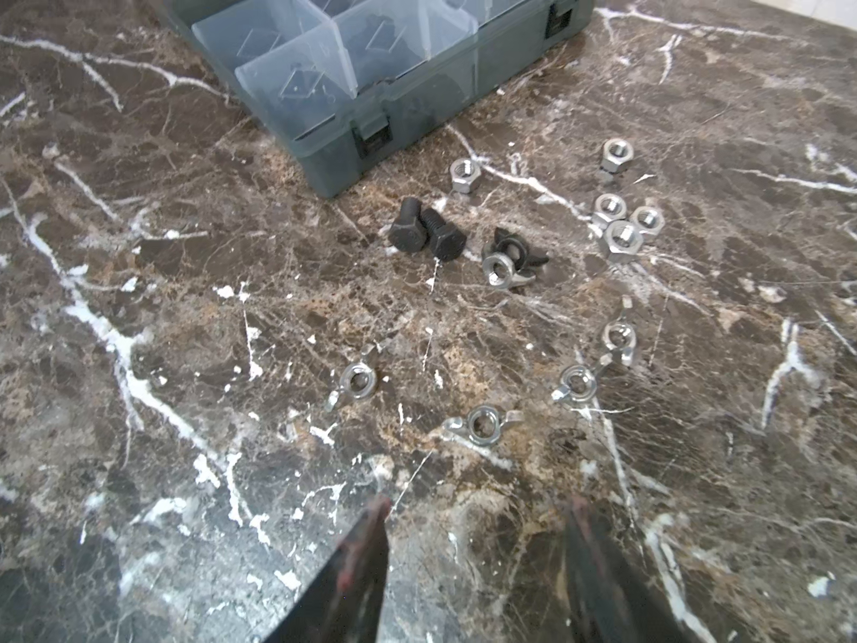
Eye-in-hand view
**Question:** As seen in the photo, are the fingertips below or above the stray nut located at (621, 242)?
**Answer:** below

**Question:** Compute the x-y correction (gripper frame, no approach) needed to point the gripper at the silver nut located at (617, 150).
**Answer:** 4.1 inches to the right, 2.8 inches up

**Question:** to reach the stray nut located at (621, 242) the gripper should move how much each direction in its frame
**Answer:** 3.8 inches to the right, 0.9 inches up, 6.8 inches forward

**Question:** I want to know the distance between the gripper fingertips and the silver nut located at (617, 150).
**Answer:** 10.4 inches

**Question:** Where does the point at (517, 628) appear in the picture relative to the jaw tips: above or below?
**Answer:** below

